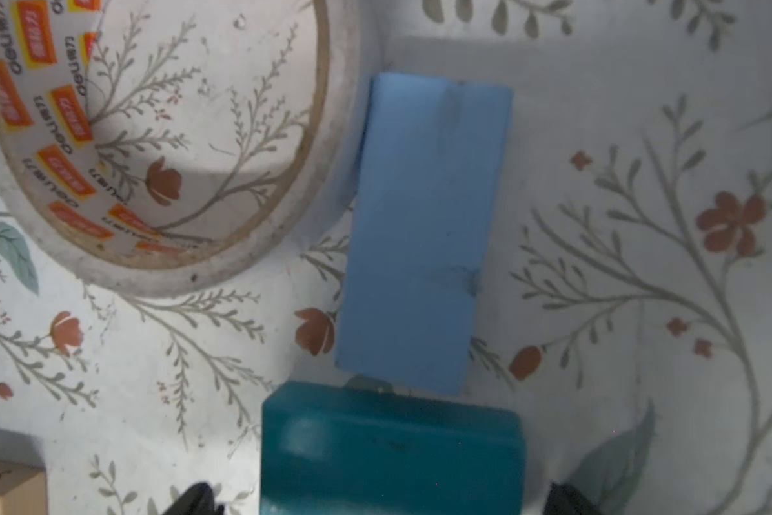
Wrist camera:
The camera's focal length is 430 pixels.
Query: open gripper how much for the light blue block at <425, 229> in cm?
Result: about 3 cm
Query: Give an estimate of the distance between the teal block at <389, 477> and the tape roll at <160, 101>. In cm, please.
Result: about 11 cm
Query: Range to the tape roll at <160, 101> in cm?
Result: about 12 cm
